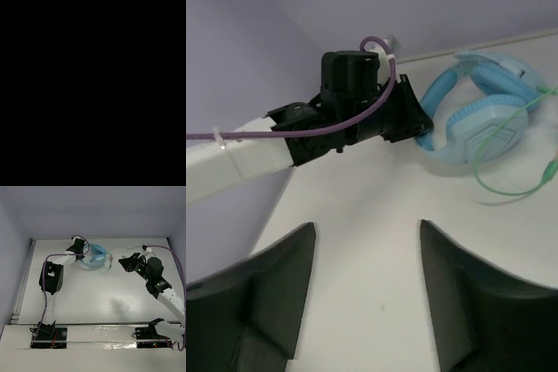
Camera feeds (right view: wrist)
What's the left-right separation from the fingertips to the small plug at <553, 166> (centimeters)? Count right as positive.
23.3
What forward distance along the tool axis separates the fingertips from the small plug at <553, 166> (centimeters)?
19.1
